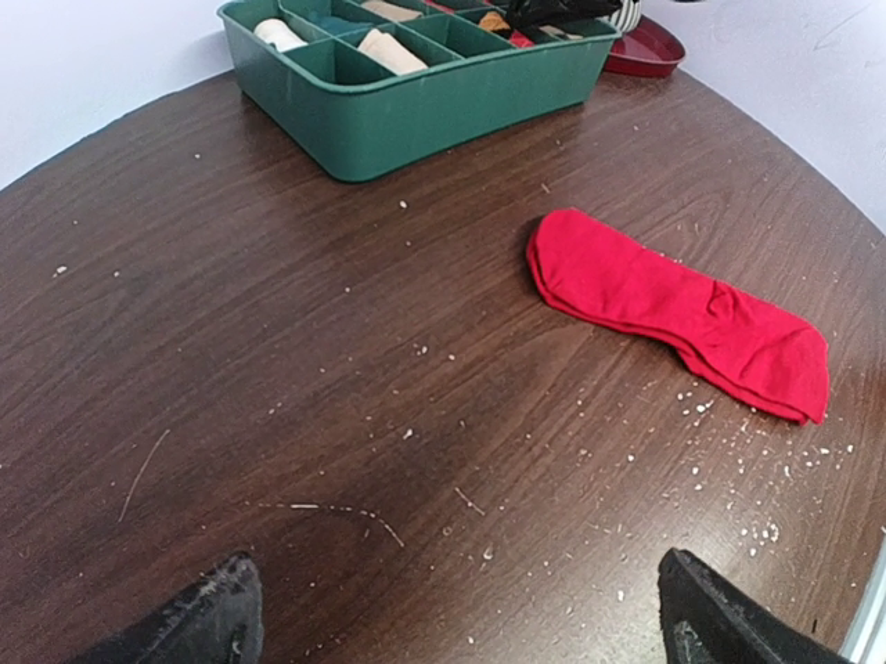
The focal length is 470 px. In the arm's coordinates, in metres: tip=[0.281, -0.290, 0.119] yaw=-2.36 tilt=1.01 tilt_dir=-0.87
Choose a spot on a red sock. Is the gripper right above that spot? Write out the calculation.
Red sock: at (762, 353)
Going straight down, the gripper lands at: (430, 597)
Error right in the image ≈ 0.214 m
Error up in the image ≈ 0.133 m
Image right, in the arm's axes = (cos(yaw), sin(yaw)) = (cos(-2.36), sin(-2.36)) = (-0.710, -0.704)
Image up, in the arm's axes = (-sin(yaw), cos(yaw)) = (0.704, -0.710)
Move = error right × image right + error up × image up = 0.214 × (-0.710, -0.704) + 0.133 × (0.704, -0.710) = (-0.058, -0.245) m
Target = tip + move = (0.281, -0.290) + (-0.058, -0.245) = (0.223, -0.535) m
Distance to move = √((-0.058)² + (-0.245)²) = 0.252 m
Lined up (within 0.02 m)? 0.252 ≥ 0.02, so no
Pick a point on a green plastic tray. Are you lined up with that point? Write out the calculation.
Green plastic tray: at (364, 121)
Going straight down, the gripper lands at: (430, 597)
Error right in the image ≈ -0.053 m
Error up in the image ≈ 0.246 m
Image right, in the arm's axes = (cos(yaw), sin(yaw)) = (cos(-2.36), sin(-2.36)) = (-0.710, -0.704)
Image up, in the arm's axes = (-sin(yaw), cos(yaw)) = (0.704, -0.710)
Move = error right × image right + error up × image up = -0.053 × (-0.710, -0.704) + 0.246 × (0.704, -0.710) = (0.211, -0.137) m
Target = tip + move = (0.281, -0.290) + (0.211, -0.137) = (0.492, -0.427) m
Distance to move = √(0.211² + (-0.137)²) = 0.252 m
Lined up (within 0.02 m)? 0.252 ≥ 0.02, so no
